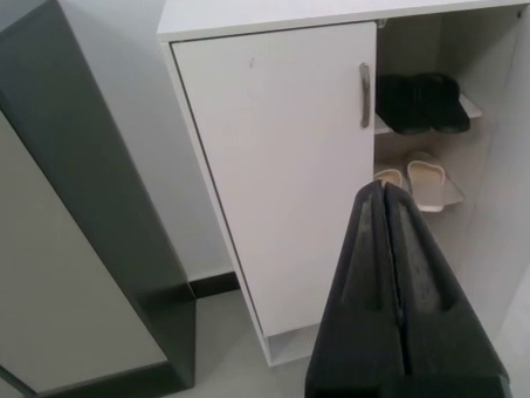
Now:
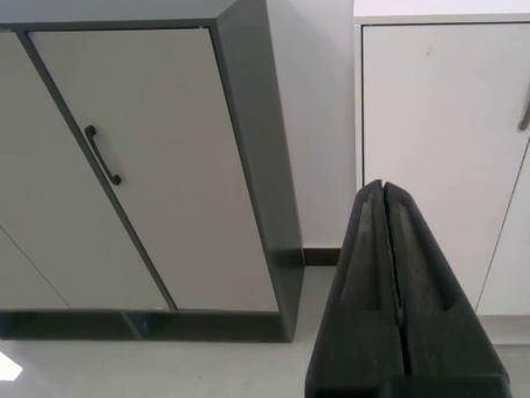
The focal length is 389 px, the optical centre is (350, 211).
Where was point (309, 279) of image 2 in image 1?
[203, 313]
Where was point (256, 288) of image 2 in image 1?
[135, 341]
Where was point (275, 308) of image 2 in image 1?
[162, 357]
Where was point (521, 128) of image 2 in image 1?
[363, 125]
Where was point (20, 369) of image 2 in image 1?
out of view
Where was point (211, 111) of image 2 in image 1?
[6, 160]
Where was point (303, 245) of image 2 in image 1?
[188, 278]
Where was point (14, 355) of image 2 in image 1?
out of view
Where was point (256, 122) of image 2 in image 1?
[82, 161]
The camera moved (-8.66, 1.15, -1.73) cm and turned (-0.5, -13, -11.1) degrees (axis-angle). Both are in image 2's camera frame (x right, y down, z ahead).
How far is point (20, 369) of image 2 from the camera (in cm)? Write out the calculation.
Same point in image 1: out of view, so can't triangulate
Estimated depth ≈ 107.8 cm
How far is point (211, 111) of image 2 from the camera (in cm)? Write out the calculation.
Same point in image 1: (6, 160)
Lens distortion: small
With the camera's turn undone = (6, 160) rotated by (0.5, 13, 11.1) degrees = (151, 116)
Parallax in x = 151 − 211 = -60 px
Pixels from centre = 151 − 350 = -199 px
Depth = (focal length × move right − pixels from centre × move ahead) ÷ parallax = (389 × (-8.66) − (-199) × (-1.73)) ÷ (-60) = (-3368.74 − 344.27) ÷ (-60) = -3713.01 ÷ (-60) = 61.9 cm
